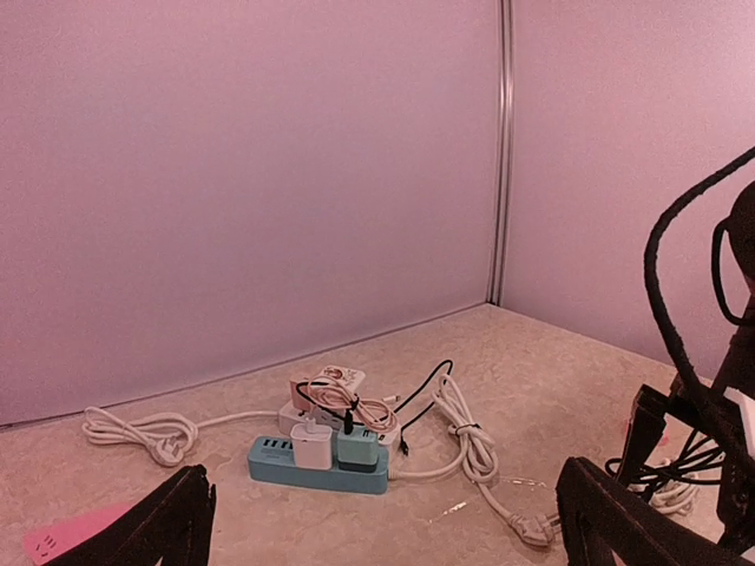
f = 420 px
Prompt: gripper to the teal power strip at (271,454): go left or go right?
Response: left

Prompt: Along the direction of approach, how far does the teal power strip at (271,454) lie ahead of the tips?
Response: approximately 9.5 inches

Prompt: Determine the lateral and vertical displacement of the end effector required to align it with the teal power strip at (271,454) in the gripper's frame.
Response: 4.7 inches left and 10.8 inches down

